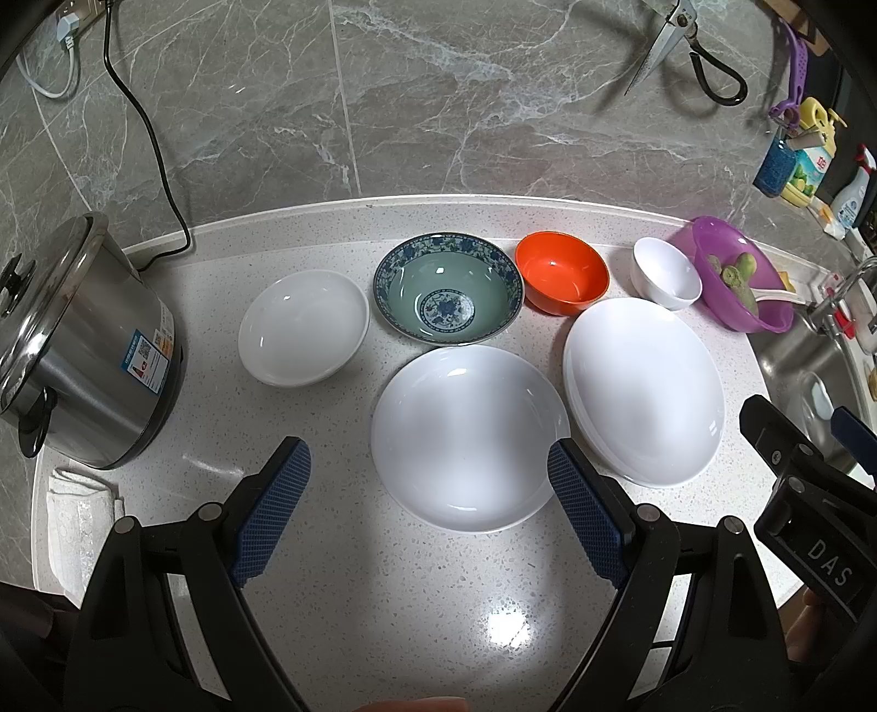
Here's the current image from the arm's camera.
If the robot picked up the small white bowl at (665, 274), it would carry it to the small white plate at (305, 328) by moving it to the left in the frame.
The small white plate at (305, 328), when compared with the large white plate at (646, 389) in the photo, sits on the left.
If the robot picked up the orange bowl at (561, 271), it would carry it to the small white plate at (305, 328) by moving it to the left in the frame.
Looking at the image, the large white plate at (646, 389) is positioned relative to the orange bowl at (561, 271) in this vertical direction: down.
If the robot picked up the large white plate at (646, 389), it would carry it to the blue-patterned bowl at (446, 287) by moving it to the left in the frame.
